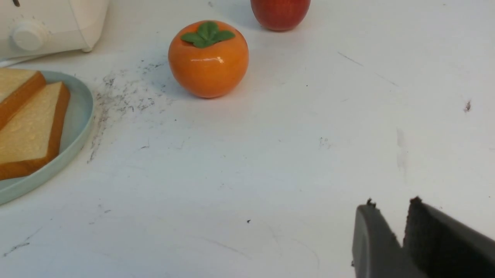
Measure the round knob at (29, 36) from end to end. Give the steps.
True span ≈ 3.3 cm
Opposite edges: (21, 48), (38, 24)
Span in pixels = sqrt((38 - 21)^2 + (48 - 24)^2) = 29 px
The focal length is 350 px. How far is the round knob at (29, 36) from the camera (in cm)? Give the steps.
Distance = focal length * true span / span in pixels = 350 * 3.3 / 29 = 39.8 cm
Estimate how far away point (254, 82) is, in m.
0.390
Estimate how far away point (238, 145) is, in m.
0.317
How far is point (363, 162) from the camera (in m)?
0.297
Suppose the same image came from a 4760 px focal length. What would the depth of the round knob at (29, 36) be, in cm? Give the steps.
Distance = focal length * true span / span in pixels = 4760 * 3.3 / 29 = 541.7 cm
